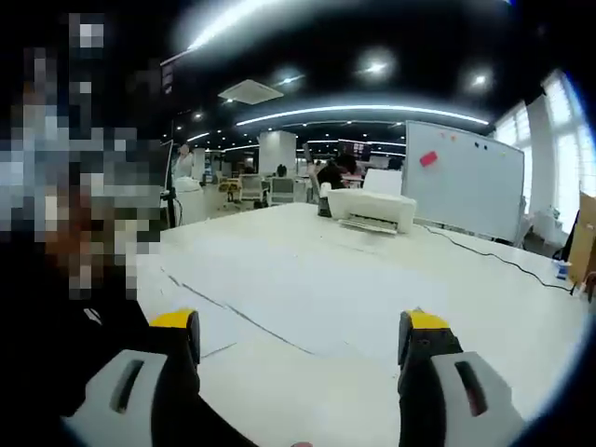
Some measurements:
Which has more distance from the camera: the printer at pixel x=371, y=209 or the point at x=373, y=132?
point at x=373, y=132
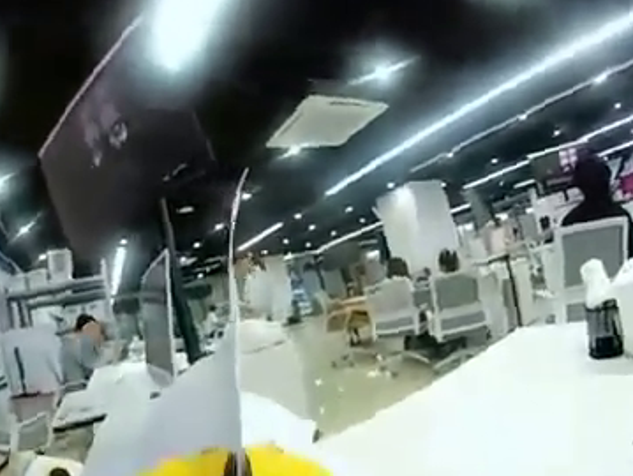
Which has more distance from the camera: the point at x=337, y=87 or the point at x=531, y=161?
point at x=337, y=87
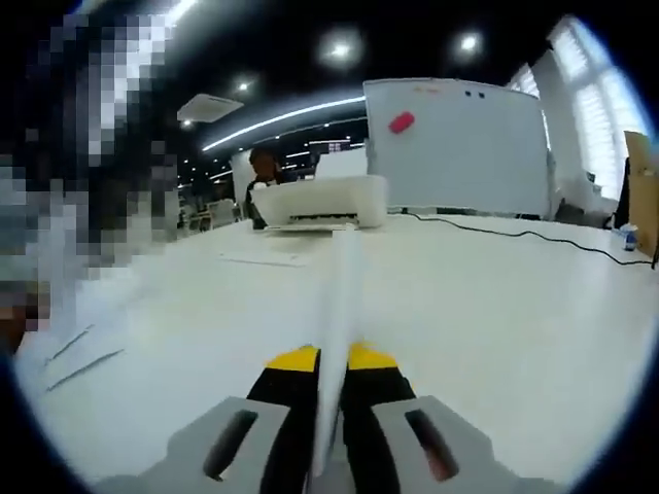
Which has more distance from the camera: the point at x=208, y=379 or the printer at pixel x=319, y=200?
printer at pixel x=319, y=200
